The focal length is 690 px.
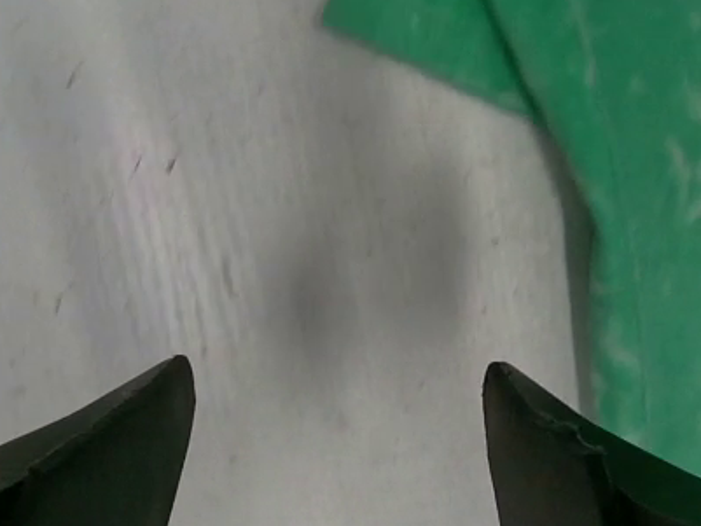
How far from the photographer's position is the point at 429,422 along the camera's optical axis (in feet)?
0.722

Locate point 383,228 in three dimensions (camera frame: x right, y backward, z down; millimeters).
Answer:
(10, -208, -10)

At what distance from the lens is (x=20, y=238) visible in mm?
211

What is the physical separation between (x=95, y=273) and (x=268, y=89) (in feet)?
0.254

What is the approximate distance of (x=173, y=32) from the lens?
0.199 metres

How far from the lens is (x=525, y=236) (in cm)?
20.8

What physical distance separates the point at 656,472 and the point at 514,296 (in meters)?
0.126

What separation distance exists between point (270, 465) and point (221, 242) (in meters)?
0.076

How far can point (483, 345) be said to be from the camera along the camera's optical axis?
21.5cm

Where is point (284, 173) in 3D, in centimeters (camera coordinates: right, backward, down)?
(-2.0, -20.6, -2.6)

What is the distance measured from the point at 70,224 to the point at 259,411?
82mm

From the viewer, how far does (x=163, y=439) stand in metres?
0.128

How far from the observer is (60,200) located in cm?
20.9

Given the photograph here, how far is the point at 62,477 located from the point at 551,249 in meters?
0.160

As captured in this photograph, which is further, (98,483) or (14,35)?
(14,35)

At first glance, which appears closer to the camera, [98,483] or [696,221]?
[98,483]

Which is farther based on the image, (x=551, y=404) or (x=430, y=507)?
(x=430, y=507)

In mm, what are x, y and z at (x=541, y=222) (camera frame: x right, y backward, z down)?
(58, -207, -12)

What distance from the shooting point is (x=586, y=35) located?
0.193 meters

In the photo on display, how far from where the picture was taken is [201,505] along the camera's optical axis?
0.748ft

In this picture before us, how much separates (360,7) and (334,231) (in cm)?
6.4
